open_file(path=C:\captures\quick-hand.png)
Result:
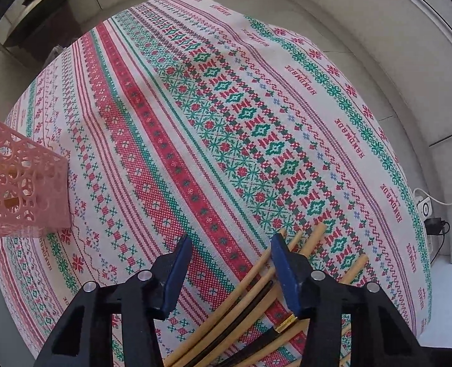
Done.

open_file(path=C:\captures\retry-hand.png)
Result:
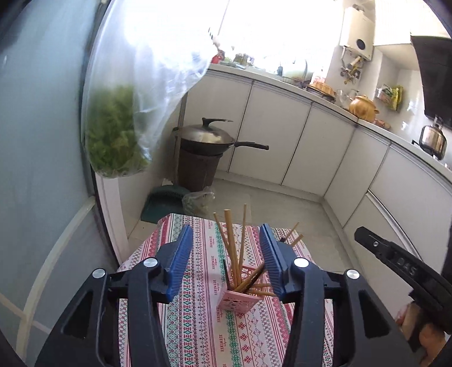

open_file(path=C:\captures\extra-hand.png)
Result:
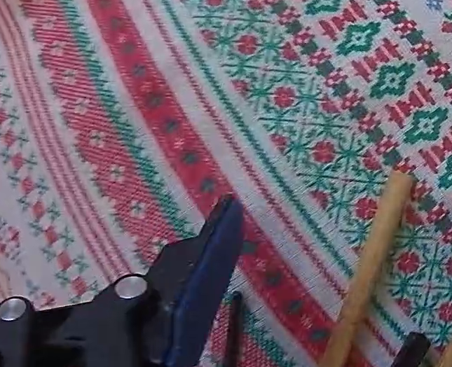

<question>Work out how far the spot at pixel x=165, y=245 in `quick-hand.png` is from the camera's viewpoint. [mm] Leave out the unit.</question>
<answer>128</answer>
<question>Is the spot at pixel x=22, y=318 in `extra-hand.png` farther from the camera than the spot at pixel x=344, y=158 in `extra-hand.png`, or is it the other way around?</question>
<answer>spot at pixel x=344, y=158 in `extra-hand.png`</answer>
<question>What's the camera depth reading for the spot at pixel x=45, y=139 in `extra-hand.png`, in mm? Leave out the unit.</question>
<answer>165</answer>
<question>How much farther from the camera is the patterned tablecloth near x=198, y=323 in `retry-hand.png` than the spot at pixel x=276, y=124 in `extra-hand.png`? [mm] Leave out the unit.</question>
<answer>152</answer>
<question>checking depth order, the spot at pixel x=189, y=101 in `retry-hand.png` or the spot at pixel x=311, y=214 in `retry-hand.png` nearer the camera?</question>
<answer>spot at pixel x=189, y=101 in `retry-hand.png`</answer>
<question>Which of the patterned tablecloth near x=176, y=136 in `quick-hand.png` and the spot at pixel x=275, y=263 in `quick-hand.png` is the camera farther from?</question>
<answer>patterned tablecloth near x=176, y=136 in `quick-hand.png`</answer>
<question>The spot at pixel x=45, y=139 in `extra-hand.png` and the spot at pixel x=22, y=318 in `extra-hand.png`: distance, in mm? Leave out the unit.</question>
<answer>100</answer>
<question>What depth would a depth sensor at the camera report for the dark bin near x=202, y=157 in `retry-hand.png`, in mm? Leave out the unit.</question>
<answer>921</answer>
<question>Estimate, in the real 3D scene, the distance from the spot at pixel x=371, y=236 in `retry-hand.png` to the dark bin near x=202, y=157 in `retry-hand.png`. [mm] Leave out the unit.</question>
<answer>849</answer>
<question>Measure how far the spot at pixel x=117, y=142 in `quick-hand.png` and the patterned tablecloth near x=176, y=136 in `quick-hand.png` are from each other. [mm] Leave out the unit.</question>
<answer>54</answer>
